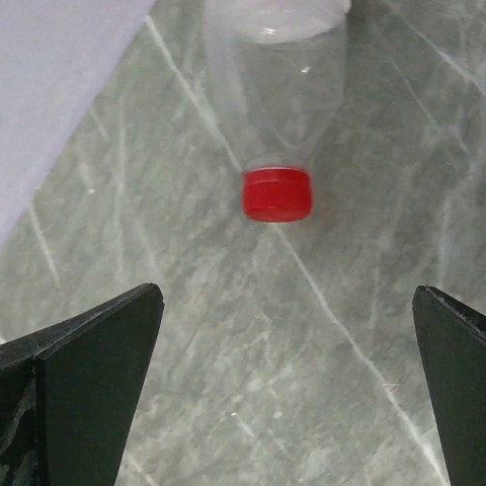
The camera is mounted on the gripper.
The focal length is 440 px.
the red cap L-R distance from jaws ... Left 0.006 metres.
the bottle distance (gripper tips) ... 0.133 metres.
